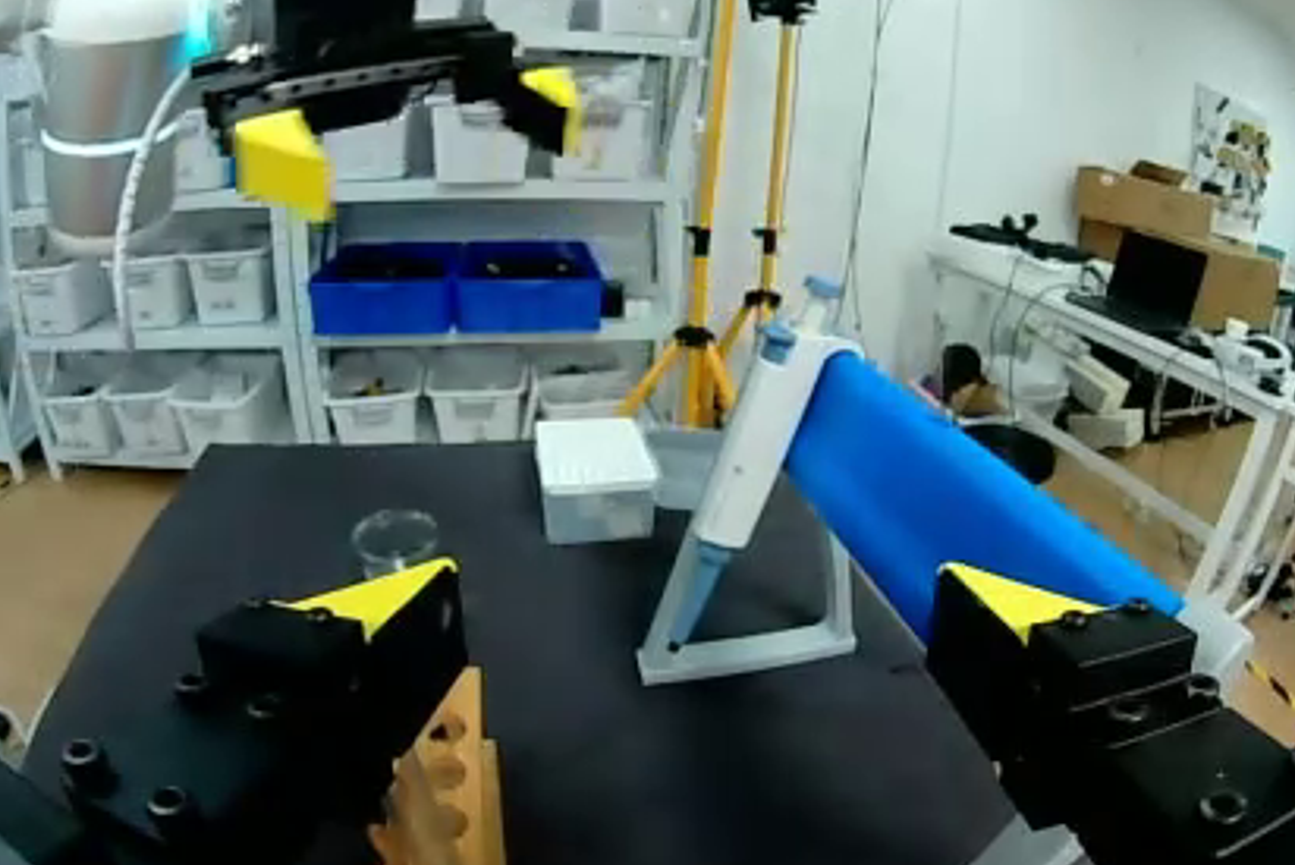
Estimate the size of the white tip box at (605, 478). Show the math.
Physical size ≈ 10.4 cm
Edges: (541, 484), (657, 474)
Size in pixels = √((657 - 541)² + (484 - 474)²) = 116 px
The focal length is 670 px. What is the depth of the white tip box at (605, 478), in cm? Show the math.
Distance from the camera = focal length · physical size / size in pixels = 670 · 10.4 / 116 = 60.1 cm
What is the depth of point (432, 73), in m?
0.258
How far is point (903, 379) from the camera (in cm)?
296.9
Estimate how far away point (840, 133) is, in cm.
249.5
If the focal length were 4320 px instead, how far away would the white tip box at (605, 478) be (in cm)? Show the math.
Distance from the camera = focal length · physical size / size in pixels = 4320 · 10.4 / 116 = 387.3 cm
